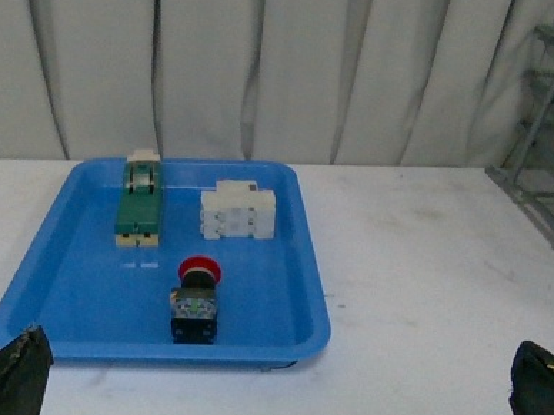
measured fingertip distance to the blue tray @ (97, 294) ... 0.43 meters.
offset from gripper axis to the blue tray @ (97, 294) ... Left by 0.12 meters and down by 0.25 meters.
